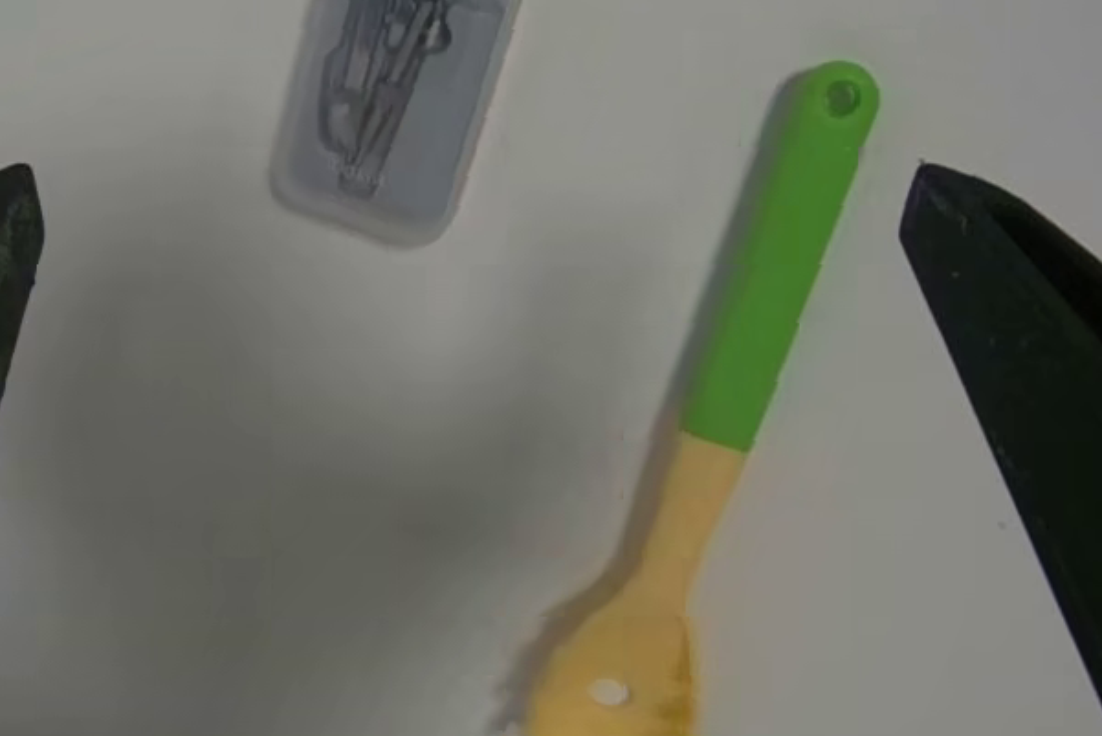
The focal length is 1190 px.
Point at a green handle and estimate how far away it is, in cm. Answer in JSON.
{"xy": [833, 103], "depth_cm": 21.0}
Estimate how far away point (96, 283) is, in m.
0.275
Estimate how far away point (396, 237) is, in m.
0.253
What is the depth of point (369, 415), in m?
0.270
